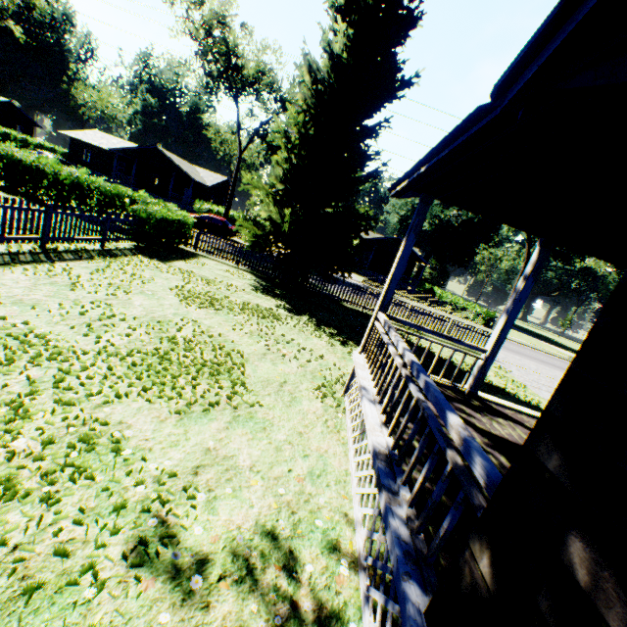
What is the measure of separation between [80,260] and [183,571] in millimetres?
9925

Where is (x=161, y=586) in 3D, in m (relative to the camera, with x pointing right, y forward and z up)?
(-1.26, 2.59, -2.25)

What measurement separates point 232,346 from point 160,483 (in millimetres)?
4209

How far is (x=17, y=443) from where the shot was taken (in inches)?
129

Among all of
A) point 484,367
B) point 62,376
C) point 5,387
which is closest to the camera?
point 5,387

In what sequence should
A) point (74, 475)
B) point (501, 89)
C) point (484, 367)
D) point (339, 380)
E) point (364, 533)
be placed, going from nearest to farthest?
point (501, 89) → point (74, 475) → point (364, 533) → point (484, 367) → point (339, 380)

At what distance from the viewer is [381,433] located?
3.93 metres

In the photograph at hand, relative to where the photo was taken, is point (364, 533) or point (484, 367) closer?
point (364, 533)

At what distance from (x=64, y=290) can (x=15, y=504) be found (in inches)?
230

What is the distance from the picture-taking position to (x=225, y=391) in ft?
18.3

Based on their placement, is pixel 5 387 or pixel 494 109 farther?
pixel 5 387

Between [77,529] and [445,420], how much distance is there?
3352 millimetres

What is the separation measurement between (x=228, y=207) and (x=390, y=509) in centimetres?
3558

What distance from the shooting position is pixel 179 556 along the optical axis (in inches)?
109

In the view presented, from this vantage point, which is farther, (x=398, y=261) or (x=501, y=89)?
(x=398, y=261)

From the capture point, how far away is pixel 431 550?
2.28 meters

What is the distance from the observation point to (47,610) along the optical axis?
2.23m

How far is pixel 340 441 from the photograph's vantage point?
5344 mm

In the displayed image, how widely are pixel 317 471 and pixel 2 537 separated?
10.7ft

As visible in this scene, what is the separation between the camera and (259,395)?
5.84 metres

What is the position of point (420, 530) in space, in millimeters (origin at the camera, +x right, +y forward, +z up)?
(870, 2543, -1760)

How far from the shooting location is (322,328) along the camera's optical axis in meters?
11.5

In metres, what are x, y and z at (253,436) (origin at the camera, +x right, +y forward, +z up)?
(-0.90, 4.71, -1.85)
